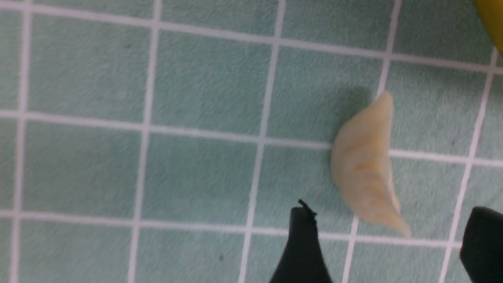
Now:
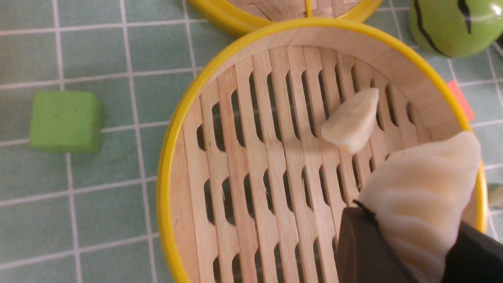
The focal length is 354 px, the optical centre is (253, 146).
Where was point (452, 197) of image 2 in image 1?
moved
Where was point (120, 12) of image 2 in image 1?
out of view
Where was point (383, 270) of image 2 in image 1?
on the gripper
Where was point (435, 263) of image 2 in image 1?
on the gripper
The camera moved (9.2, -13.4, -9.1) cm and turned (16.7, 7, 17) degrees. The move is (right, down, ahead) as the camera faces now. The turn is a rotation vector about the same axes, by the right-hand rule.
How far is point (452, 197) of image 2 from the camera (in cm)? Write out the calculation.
Match in image 1: it moved, so can't triangulate
Estimated depth ≈ 9.8 cm
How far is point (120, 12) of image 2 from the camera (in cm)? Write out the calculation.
Match in image 1: out of view, so can't triangulate
Estimated depth ≈ 28.1 cm
